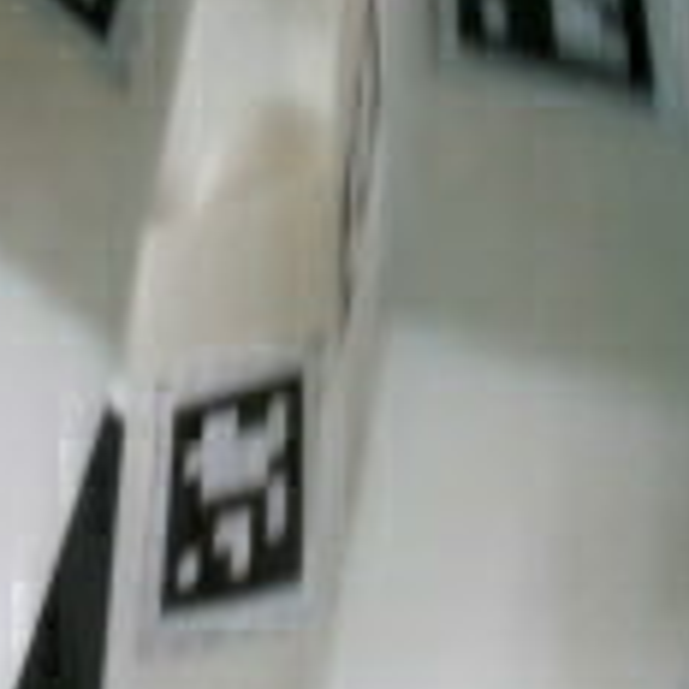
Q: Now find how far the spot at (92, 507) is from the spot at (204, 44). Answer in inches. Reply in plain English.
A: A straight line from the spot at (204, 44) to the spot at (92, 507) would be 3.0 in long.
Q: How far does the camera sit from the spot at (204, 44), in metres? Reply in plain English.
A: The spot at (204, 44) is at a depth of 0.167 m.
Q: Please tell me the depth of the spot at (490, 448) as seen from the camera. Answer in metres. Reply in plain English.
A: The spot at (490, 448) is at a depth of 0.085 m.
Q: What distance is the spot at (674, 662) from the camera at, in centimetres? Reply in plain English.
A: The camera is separated from the spot at (674, 662) by 9.3 cm.
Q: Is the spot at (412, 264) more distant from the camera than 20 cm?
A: No
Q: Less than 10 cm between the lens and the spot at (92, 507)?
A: No
